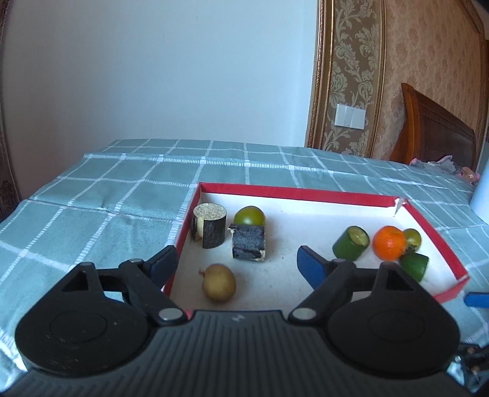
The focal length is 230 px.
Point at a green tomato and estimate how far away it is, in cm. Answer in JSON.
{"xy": [248, 215], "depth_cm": 22.7}
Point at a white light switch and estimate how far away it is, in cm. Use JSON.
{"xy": [348, 116], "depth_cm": 80.5}
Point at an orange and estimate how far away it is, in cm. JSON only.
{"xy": [389, 240], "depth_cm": 20.7}
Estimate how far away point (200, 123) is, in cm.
76.4
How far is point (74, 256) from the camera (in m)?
0.186
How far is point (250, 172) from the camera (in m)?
0.420
